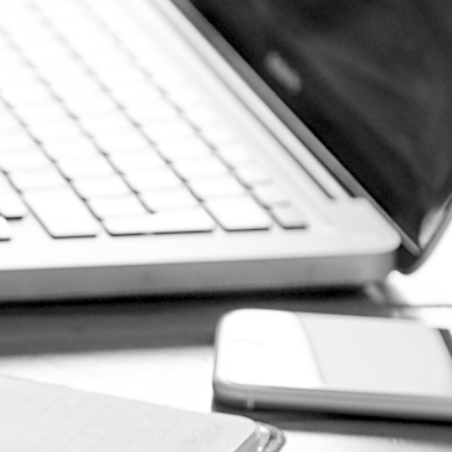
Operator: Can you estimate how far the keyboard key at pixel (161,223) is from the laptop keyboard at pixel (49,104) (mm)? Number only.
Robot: 125
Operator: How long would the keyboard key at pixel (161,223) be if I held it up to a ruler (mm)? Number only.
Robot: 36
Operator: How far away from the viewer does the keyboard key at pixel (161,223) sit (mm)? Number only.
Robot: 870
